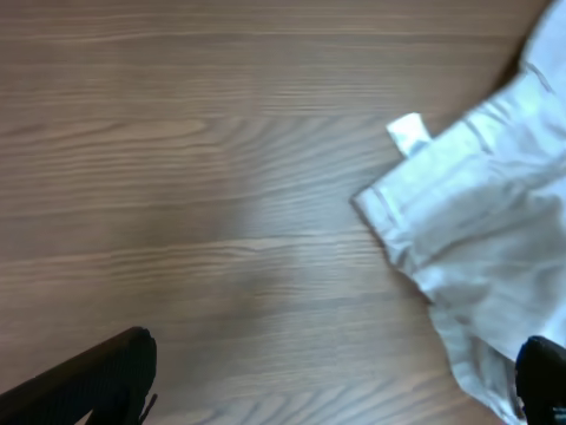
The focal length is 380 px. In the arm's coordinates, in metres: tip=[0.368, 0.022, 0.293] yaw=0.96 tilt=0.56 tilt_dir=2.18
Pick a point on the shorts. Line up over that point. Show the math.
Shorts: pixel (548, 224)
Where the gripper would land: (273, 266)
Offset right in the image ≈ 0.315 m
Offset up in the image ≈ 0.049 m
Image right, in the arm's axes = (cos(yaw), sin(yaw)) = (cos(0.96), sin(0.96)) = (0.574, 0.819)
Image up, in the arm's axes = (-sin(yaw), cos(yaw)) = (-0.819, 0.574)
Move = offset right × image right + offset up × image up = 0.315 × (0.574, 0.819) + 0.049 × (-0.819, 0.574) = (0.141, 0.286) m
Target = tip + move = (0.368, 0.022) + (0.141, 0.286) = (0.509, 0.308) m
Distance to move = √(0.141² + 0.286²) = 0.319 m
Lined up to begin with (within 0.02 m)? 0.319 ≥ 0.02, so no
